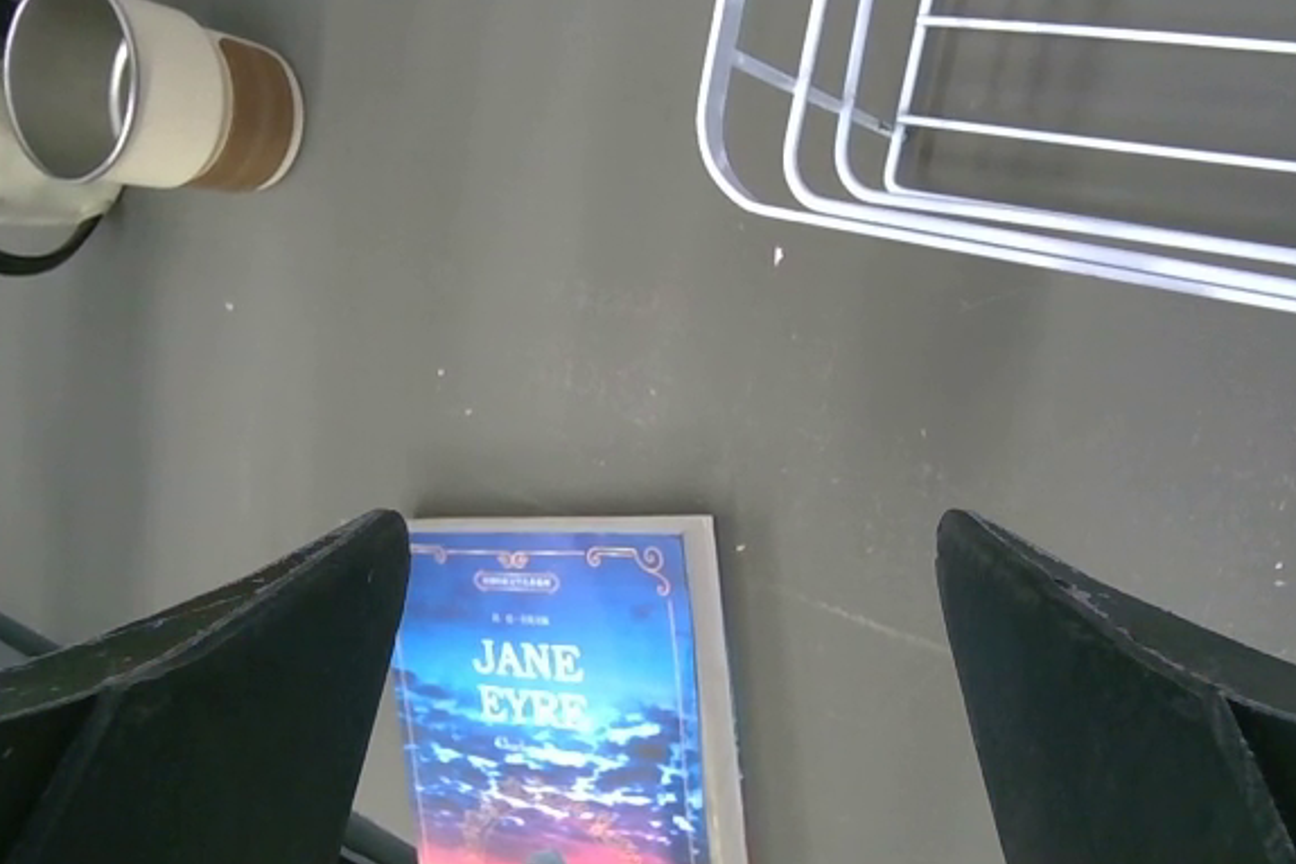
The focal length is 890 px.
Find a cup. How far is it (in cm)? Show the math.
Location: (134, 95)
Opposite edges: (148, 186), (160, 6)
Span in the image = √((160 - 148)² + (186 - 6)²) = 180 px
Real span ≈ 6.8 cm
Depth = focal length × real span / span in the image = 890 × 6.8 / 180 = 33.6 cm
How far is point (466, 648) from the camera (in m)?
0.35
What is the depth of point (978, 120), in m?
0.28
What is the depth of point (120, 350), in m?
0.46
